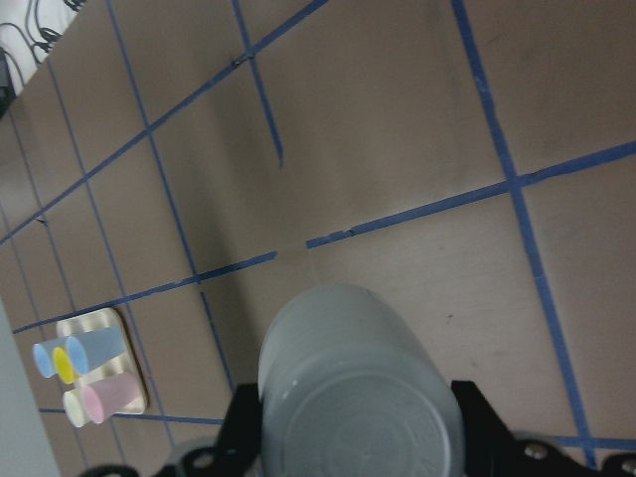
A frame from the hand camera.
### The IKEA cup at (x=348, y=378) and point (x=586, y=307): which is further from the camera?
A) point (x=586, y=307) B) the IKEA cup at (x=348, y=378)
A

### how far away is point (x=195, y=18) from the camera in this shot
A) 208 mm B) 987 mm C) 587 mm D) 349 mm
C

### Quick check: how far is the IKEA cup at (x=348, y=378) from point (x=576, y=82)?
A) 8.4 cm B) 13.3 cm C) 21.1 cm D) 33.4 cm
D

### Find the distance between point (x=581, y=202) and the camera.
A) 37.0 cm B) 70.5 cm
A

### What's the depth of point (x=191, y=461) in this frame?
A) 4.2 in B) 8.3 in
A

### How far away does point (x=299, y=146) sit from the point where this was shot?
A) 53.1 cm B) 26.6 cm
A

